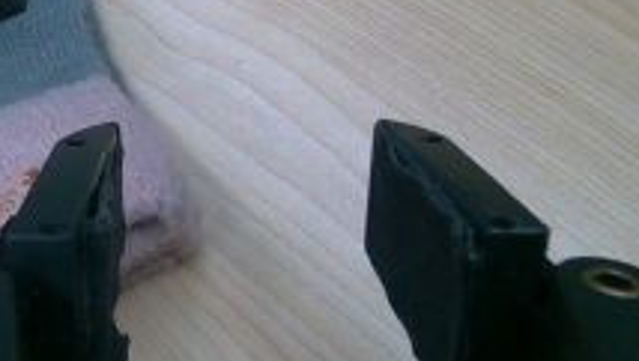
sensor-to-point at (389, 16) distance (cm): 22.8
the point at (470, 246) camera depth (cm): 7.7
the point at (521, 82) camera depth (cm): 22.2
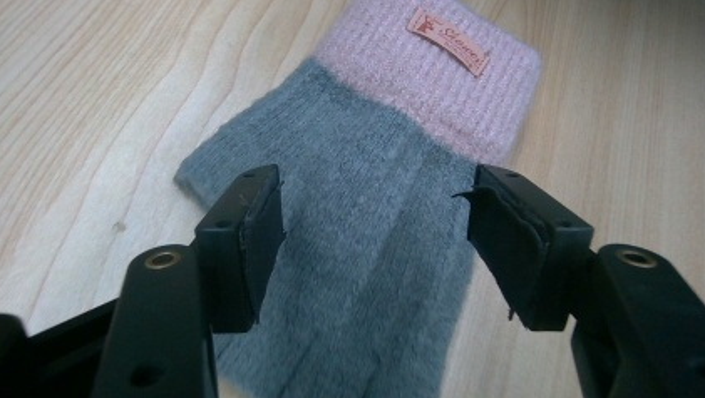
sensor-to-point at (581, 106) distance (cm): 18.4
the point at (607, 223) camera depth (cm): 16.2
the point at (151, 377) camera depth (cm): 4.7
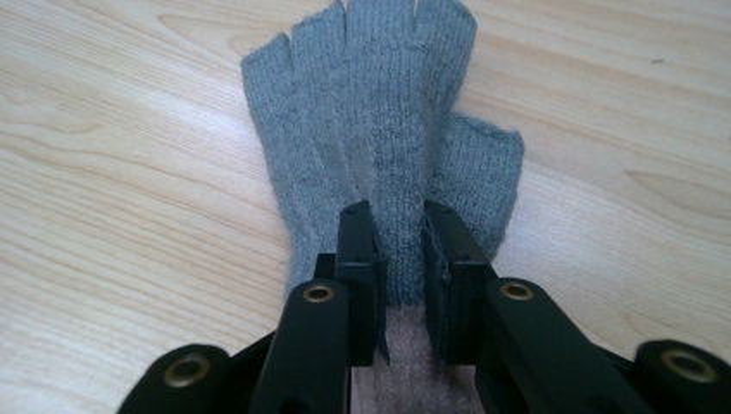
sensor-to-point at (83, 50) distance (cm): 17.6
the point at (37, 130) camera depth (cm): 16.4
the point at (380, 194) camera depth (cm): 9.7
